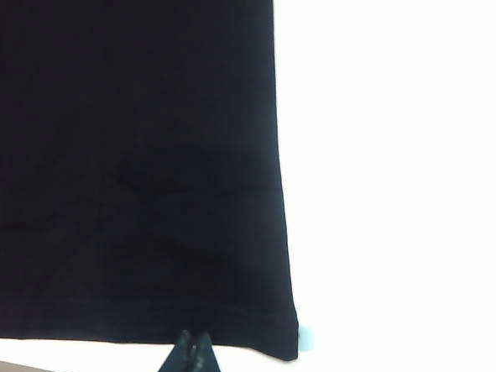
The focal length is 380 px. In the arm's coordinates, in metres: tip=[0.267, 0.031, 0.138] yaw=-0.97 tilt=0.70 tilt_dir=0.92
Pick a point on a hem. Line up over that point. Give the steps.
Hem: pixel (127, 323)
Spot straight below the gripper: (272, 292)
Offset right in the image ≈ -0.084 m
Offset up in the image ≈ -0.022 m
Image right, in the arm's axes = (cos(yaw), sin(yaw)) = (cos(-0.97), sin(-0.97)) = (0.565, -0.825)
Image up, in the arm's axes = (-sin(yaw), cos(yaw)) = (0.825, 0.565)
Move = offset right * image right + offset up * image up = -0.084 * (0.565, -0.825) + (-0.022) * (0.825, 0.565) = (-0.066, 0.057) m
New position = tip + move = (0.267, 0.031) + (-0.066, 0.057) = (0.201, 0.088) m
Distance to move = sqrt((-0.066)^2 + 0.057^2) = 0.087 m
Lined up already (within 0.02 m)? 0.087 >= 0.02, so no
